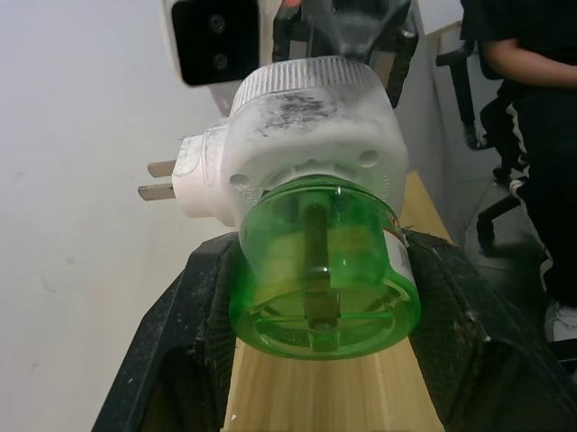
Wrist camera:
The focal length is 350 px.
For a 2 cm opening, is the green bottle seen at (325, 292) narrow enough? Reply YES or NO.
NO
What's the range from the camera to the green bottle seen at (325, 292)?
6.9 cm
